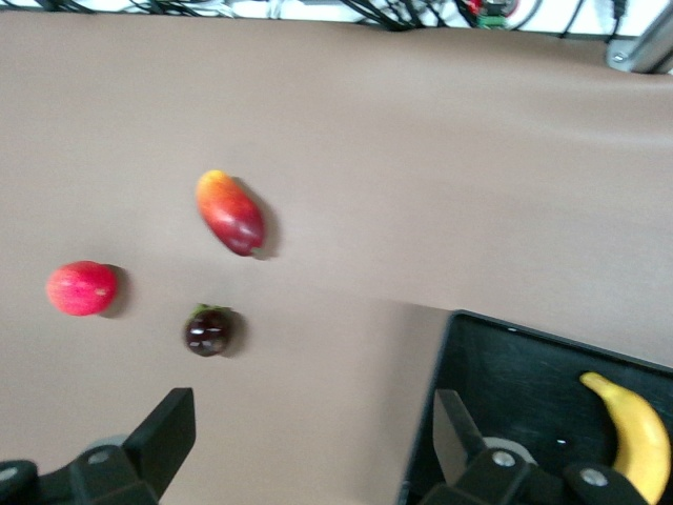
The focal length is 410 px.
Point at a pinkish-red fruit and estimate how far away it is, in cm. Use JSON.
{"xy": [80, 289], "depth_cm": 52.6}
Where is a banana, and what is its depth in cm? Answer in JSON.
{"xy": [636, 431], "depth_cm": 40.7}
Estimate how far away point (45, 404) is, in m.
0.606
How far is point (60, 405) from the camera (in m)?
0.600
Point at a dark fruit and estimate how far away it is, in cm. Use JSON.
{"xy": [208, 329], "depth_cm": 49.6}
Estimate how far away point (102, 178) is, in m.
0.601
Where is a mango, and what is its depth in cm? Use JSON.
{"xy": [229, 210], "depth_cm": 49.0}
